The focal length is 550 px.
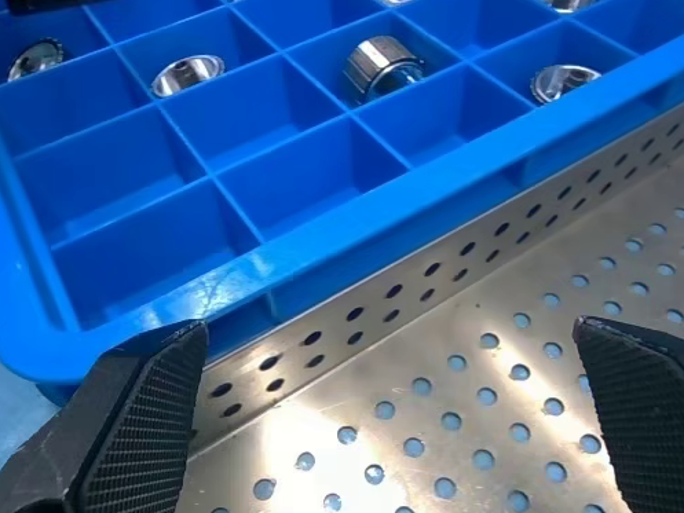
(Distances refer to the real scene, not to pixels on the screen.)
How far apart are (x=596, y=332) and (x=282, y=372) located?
100 mm

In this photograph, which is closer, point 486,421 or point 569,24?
point 486,421

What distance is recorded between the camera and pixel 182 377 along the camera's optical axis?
88mm

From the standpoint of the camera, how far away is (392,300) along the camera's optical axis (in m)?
0.18

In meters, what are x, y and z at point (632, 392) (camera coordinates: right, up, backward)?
(0.045, -0.021, -0.084)

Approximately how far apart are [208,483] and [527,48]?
216mm

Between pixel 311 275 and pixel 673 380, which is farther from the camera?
pixel 311 275

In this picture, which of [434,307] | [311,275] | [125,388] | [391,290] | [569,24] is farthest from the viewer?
[569,24]

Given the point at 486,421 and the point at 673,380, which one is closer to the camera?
the point at 673,380

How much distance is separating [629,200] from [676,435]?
0.19 m

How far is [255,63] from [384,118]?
59 mm

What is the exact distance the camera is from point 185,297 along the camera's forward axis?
0.14m

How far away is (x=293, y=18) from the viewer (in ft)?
0.92

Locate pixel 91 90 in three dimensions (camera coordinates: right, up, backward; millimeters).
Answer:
(-112, 74, -241)

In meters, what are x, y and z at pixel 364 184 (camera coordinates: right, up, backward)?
(0.009, 0.029, -0.220)

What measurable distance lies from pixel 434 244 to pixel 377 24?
131mm

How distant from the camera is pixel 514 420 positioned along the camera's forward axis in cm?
18.0

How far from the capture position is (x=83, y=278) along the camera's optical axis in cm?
17.8

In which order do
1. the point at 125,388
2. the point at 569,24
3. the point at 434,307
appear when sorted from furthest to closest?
the point at 569,24 → the point at 434,307 → the point at 125,388

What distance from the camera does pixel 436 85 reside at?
223mm

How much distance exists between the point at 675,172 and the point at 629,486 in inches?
8.09

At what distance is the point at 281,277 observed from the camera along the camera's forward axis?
0.455 ft

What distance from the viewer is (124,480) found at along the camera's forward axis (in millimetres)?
66
